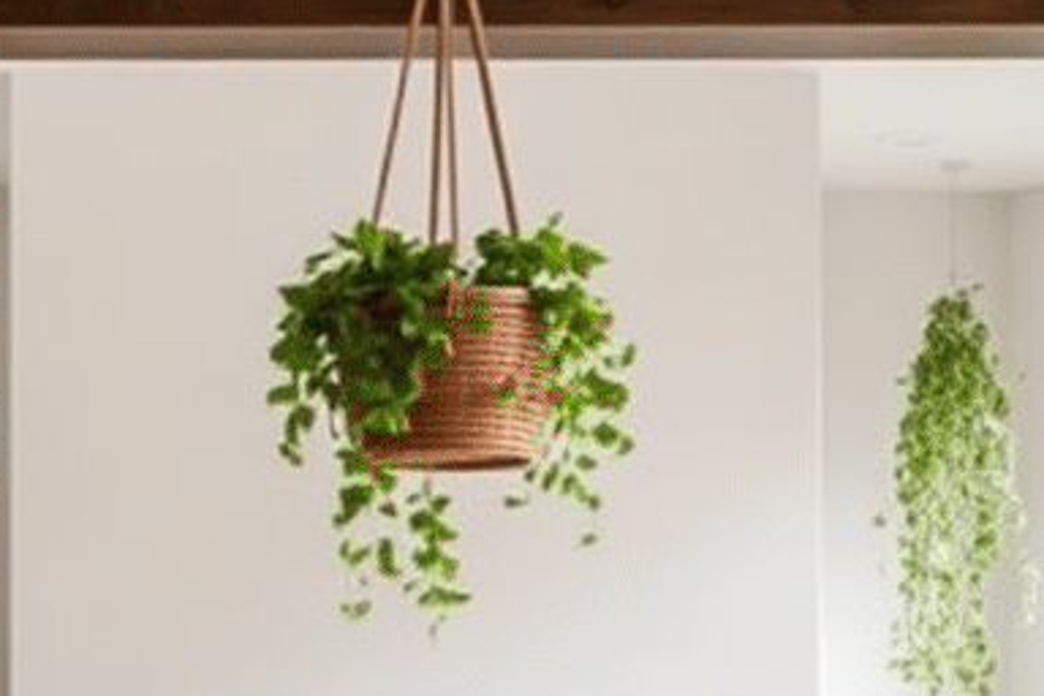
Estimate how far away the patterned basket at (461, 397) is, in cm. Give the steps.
Opposite edges: (462, 286), (462, 473)
Physical span ≈ 24.4 cm
Apparent span = 473 − 286 = 187 px
Focal length ≈ 3890 px
Depth = focal length × physical span / apparent span = 3890 × 24.4 / 187 = 507.6 cm
